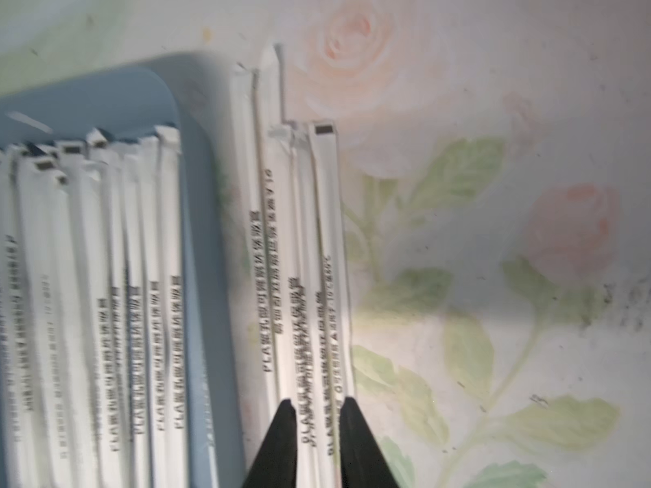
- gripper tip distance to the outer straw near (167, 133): 0.17 meters
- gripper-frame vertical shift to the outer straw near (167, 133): up by 0.07 meters
